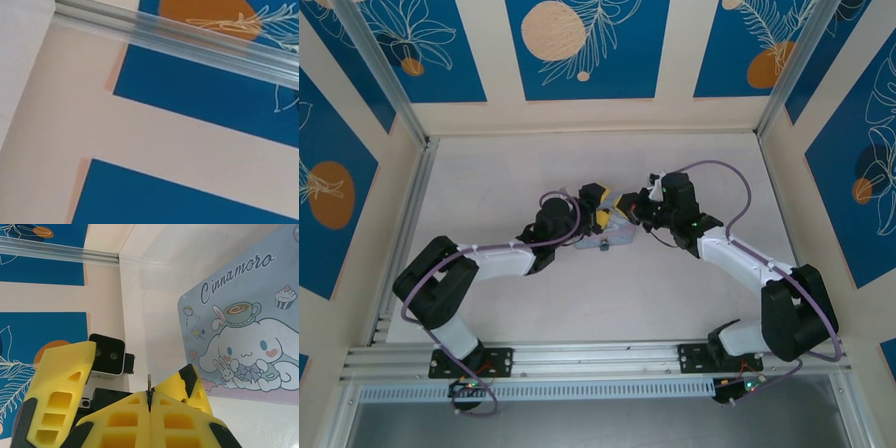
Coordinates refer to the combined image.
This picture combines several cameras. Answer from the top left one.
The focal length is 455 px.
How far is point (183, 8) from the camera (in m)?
0.70
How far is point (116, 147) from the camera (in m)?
0.70
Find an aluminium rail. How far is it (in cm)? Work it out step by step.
Position in the image: (240, 50)
Edge pixels: (252, 78), (261, 45)
Apparent span = √((261 − 252)² + (78 − 45)²) = 34 px
Physical span ≈ 5.3 cm
Depth = focal length × physical span ÷ apparent span = 455 × 5.3 ÷ 34 = 70.9 cm
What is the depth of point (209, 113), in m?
0.72
